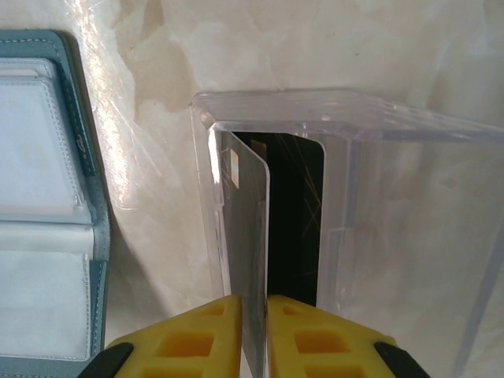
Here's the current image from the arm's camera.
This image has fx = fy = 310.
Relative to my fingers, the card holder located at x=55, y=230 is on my left.
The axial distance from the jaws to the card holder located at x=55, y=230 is 5.4 cm.
